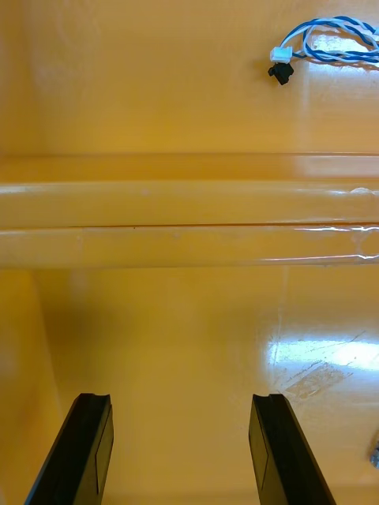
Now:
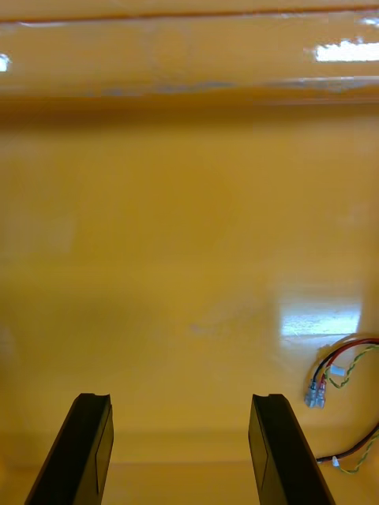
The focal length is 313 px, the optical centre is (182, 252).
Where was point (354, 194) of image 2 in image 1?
out of view
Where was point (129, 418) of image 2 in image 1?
[207, 479]
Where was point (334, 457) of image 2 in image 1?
out of view
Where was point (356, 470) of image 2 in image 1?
out of view
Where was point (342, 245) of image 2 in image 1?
out of view
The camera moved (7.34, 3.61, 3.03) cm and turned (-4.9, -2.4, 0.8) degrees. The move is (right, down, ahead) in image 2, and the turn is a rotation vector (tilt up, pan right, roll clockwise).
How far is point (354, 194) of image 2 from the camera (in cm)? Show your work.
Match in image 1: out of view, so can't triangulate
Estimated depth: about 16.0 cm
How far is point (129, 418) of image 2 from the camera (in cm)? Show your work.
Match in image 1: (207, 479)
Lens distortion: too large to triangulate
Estimated depth: about 23.3 cm
